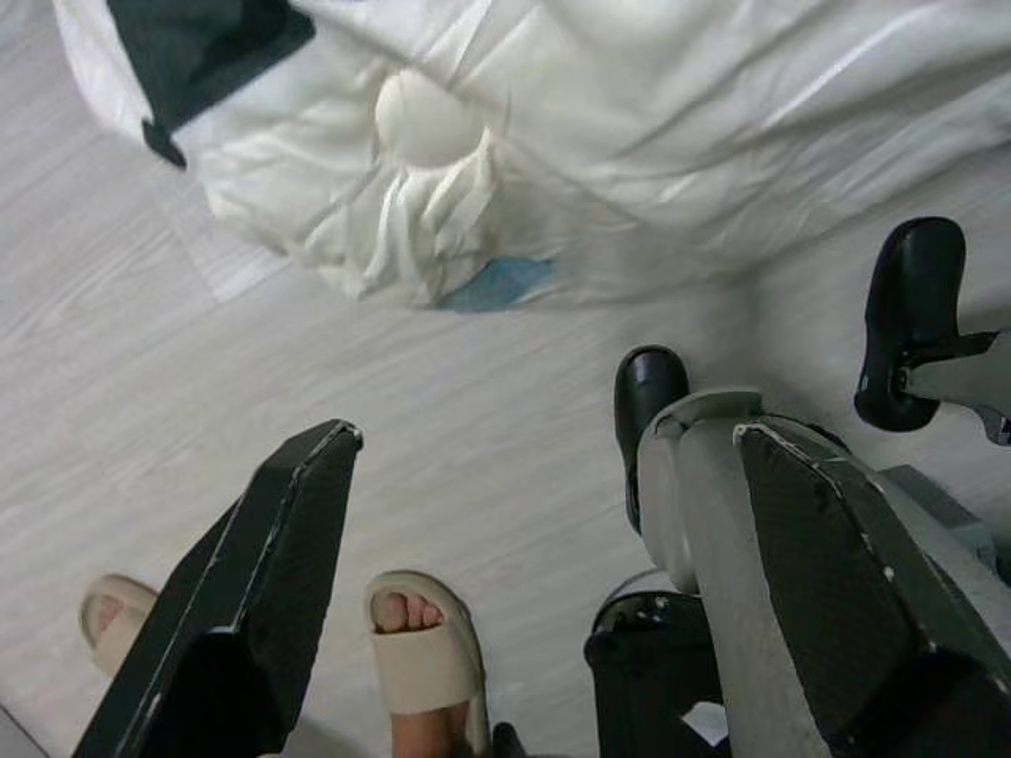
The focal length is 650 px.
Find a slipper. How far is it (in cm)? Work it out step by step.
Pixel: (430, 667)
Opposite edges: (380, 675), (479, 655)
Span in pixels = sqrt((479 - 380)^2 + (675 - 655)^2) = 101 px
Physical span ≈ 11.3 cm
Distance from the camera = focal length * physical span / span in pixels = 650 * 11.3 / 101 = 72.7 cm
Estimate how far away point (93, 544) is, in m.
0.73
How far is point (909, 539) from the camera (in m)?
0.08
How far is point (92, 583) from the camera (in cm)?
75.0
